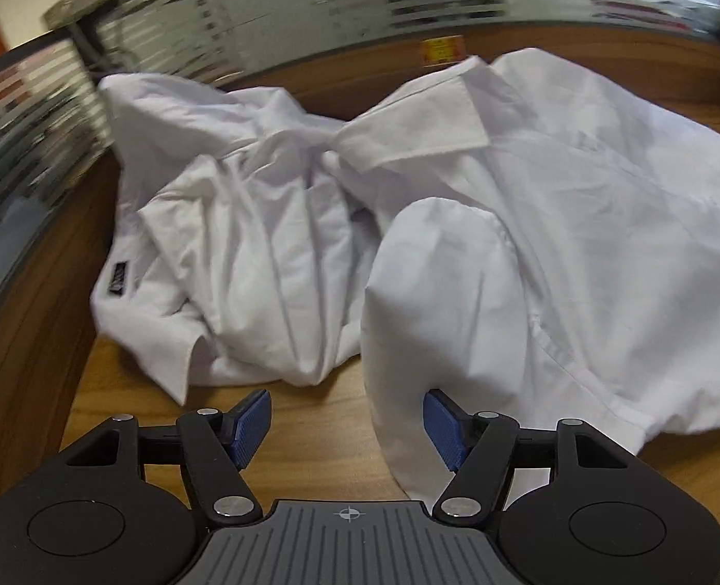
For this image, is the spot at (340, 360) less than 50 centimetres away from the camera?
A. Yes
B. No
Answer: A
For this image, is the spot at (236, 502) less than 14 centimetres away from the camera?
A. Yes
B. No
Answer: A
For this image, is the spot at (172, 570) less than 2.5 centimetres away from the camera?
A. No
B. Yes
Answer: A
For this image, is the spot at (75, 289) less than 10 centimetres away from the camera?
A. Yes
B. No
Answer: B
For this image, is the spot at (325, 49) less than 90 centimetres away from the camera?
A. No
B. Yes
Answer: B
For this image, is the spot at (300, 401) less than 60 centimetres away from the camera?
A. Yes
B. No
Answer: A
